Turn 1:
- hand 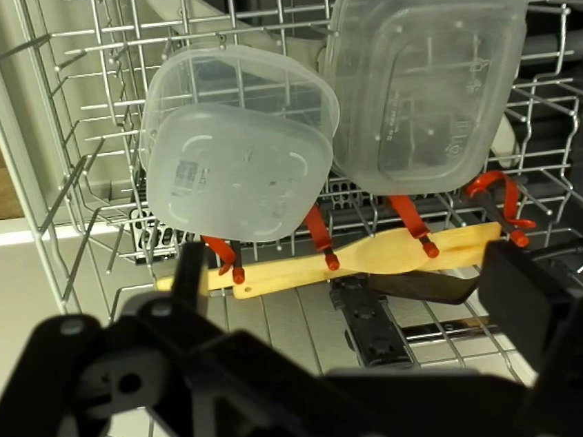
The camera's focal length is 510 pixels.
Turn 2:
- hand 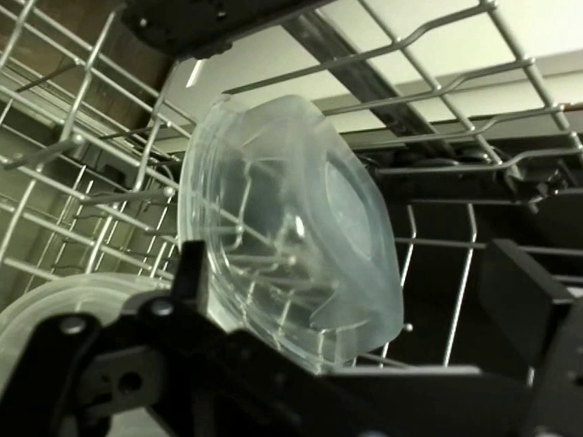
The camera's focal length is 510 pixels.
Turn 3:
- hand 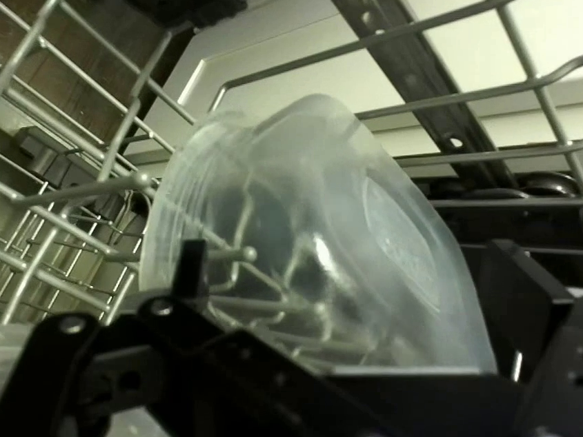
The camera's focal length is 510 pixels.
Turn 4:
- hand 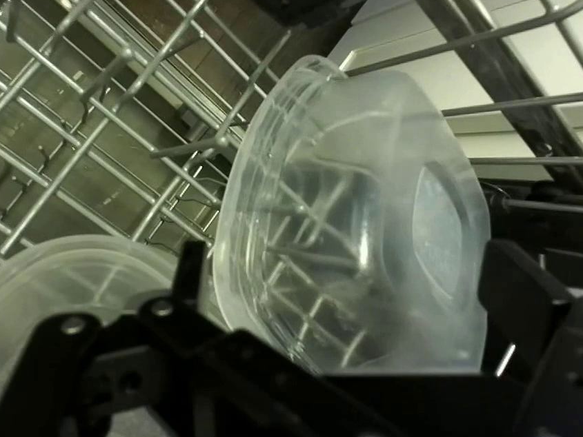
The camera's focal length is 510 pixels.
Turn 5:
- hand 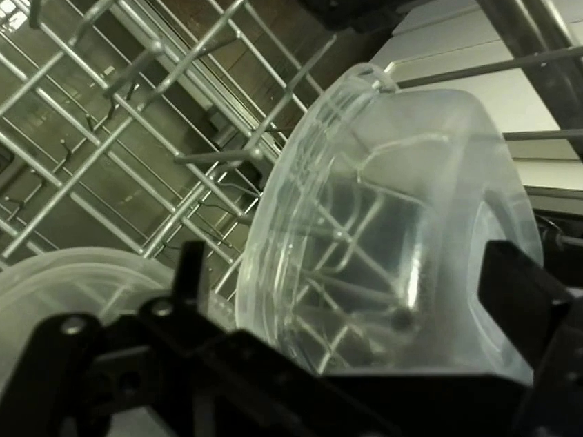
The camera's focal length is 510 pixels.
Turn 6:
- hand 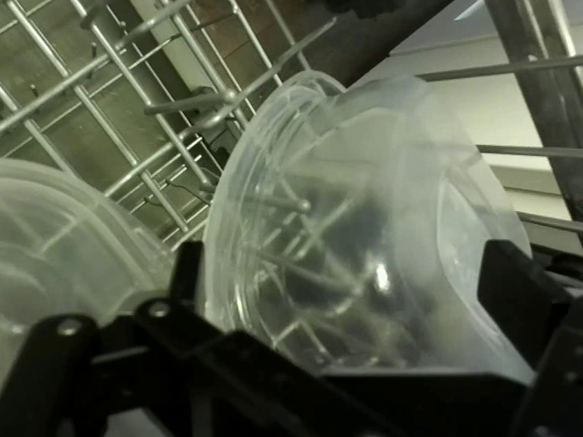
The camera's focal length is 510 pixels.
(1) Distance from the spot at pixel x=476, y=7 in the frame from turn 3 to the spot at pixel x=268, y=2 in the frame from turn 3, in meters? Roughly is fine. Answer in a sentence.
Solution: distance from the spot at pixel x=268, y=2 in the frame from turn 3 to the spot at pixel x=476, y=7 in the frame from turn 3 is roughly 0.46 m
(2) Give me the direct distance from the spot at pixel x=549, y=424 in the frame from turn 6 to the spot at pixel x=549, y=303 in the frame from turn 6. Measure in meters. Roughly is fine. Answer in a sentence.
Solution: The Euclidean distance from the spot at pixel x=549, y=424 in the frame from turn 6 to the spot at pixel x=549, y=303 in the frame from turn 6 measures 0.06 m.
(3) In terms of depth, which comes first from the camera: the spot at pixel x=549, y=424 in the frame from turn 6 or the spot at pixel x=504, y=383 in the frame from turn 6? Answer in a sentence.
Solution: Of the spot at pixel x=549, y=424 in the frame from turn 6 and the spot at pixel x=504, y=383 in the frame from turn 6, the one in front from the camera's view is the spot at pixel x=549, y=424 in the frame from turn 6.
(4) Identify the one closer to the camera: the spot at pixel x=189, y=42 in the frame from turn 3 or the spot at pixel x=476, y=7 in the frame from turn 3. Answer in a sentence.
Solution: Depth-wise, of the spot at pixel x=189, y=42 in the frame from turn 3 and the spot at pixel x=476, y=7 in the frame from turn 3, the nearer is the spot at pixel x=476, y=7 in the frame from turn 3.
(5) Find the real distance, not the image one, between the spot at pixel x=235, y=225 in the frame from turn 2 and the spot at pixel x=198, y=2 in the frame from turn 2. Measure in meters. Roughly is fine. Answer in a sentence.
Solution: The distance of the spot at pixel x=235, y=225 in the frame from turn 2 from the spot at pixel x=198, y=2 in the frame from turn 2 is about 0.12 m.
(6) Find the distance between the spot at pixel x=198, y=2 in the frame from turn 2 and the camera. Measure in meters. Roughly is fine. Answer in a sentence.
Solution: The z-distance from the camera to the spot at pixel x=198, y=2 in the frame from turn 2 is 0.27 m.
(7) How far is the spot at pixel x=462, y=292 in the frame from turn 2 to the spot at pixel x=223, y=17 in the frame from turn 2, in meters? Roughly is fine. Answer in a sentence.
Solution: The direct distance between the spot at pixel x=462, y=292 in the frame from turn 2 and the spot at pixel x=223, y=17 in the frame from turn 2 works out to 0.26 m.
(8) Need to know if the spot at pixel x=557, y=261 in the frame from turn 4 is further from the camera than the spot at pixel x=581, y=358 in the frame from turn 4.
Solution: yes
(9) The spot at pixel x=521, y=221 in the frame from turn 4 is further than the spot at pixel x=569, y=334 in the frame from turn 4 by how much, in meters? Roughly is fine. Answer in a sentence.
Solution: Depth-wise, the spot at pixel x=521, y=221 in the frame from turn 4 exceeds the spot at pixel x=569, y=334 in the frame from turn 4 by 0.24 m.
